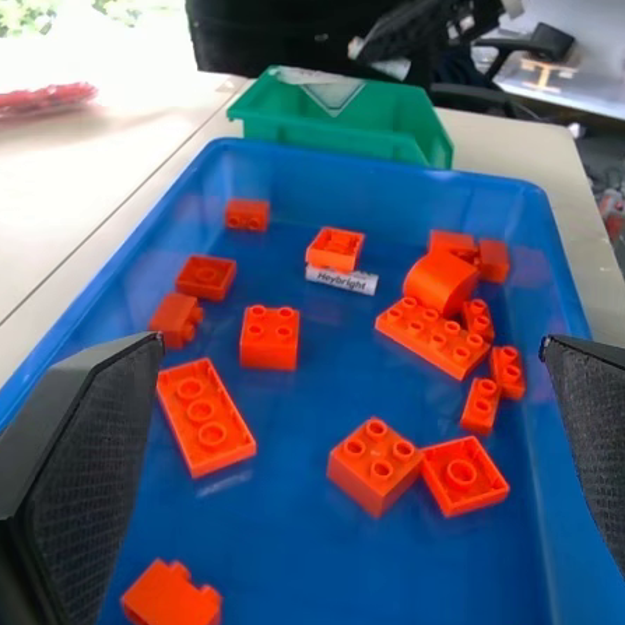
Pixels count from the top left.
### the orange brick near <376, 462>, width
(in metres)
Approximately 0.031 m

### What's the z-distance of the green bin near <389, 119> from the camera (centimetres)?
Approximately 48.2 cm

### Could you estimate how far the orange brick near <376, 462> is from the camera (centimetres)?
Approximately 22.6 cm

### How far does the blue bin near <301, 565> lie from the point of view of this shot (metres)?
Approximately 0.209 m

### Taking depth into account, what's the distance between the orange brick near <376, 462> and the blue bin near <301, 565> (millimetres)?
Approximately 50 mm

